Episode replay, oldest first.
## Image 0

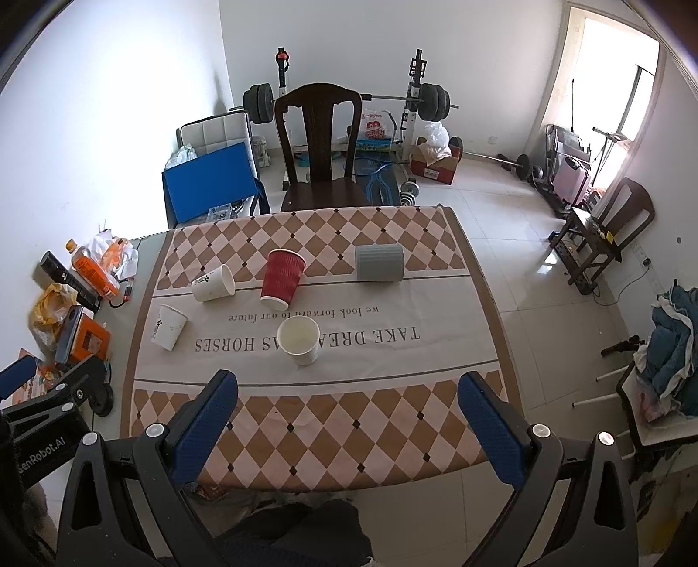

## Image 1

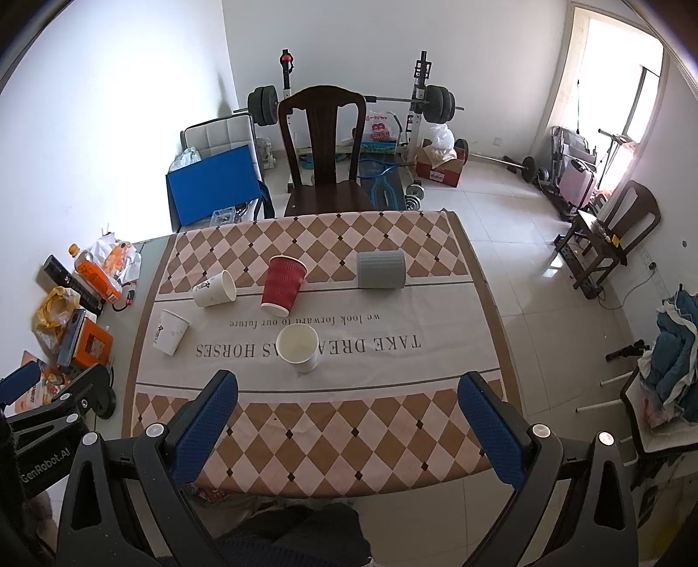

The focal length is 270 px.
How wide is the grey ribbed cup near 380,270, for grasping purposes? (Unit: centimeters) Maybe 10.3 centimeters.
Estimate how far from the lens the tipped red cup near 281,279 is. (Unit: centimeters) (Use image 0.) 54.7 centimeters or so.
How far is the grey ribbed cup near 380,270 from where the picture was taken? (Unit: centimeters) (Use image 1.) Maybe 55.9 centimeters.
